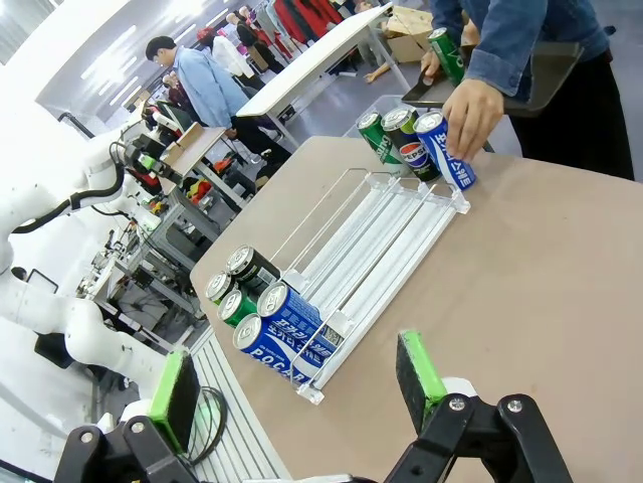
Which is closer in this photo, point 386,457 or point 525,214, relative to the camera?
point 386,457

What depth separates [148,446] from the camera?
0.255 ft

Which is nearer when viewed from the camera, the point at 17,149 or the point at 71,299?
the point at 71,299

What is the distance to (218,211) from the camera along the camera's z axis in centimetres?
354.3

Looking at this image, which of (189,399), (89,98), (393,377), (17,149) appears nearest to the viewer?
(189,399)

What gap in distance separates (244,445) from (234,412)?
0.106 meters

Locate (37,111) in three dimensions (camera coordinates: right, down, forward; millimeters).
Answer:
(-2710, -1324, 2530)

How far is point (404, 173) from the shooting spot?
682 millimetres

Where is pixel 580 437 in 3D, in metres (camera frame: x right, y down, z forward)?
(0.251, 0.181, 0.256)

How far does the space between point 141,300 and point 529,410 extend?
137.85 inches

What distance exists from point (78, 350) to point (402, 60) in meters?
3.412

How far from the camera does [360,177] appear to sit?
0.792m

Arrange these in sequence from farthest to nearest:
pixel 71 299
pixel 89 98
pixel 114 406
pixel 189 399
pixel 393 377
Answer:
1. pixel 89 98
2. pixel 114 406
3. pixel 71 299
4. pixel 393 377
5. pixel 189 399

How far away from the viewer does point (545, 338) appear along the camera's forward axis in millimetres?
346

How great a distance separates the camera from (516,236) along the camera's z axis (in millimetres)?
448

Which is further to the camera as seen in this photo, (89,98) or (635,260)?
(89,98)

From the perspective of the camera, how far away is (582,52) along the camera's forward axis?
1.705ft

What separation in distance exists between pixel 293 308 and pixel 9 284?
29.74 inches

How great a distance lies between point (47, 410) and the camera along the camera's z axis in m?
2.288

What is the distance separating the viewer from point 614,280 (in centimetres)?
32.0

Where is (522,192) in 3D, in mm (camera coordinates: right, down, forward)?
(300, -86, 483)

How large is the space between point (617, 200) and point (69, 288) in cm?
324.5

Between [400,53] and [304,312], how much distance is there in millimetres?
3288
